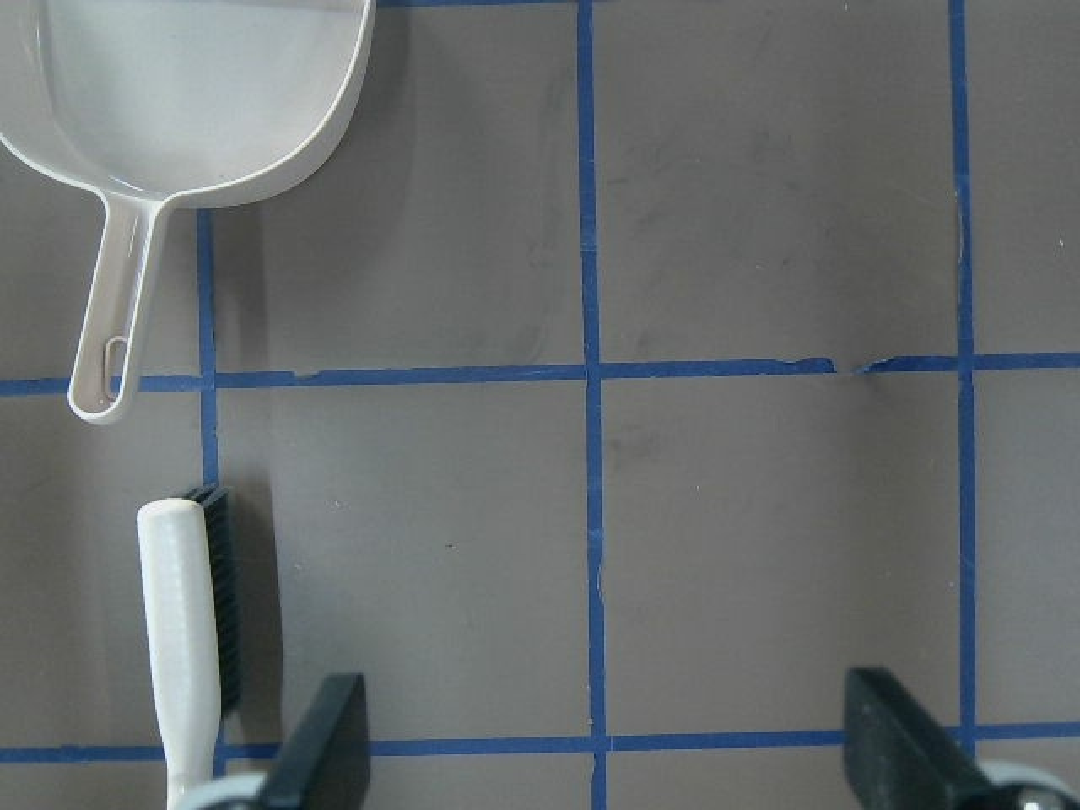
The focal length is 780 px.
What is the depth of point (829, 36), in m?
0.489
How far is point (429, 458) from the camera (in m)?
0.496
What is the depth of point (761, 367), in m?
0.495
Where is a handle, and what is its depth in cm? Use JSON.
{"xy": [137, 223], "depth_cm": 43.1}
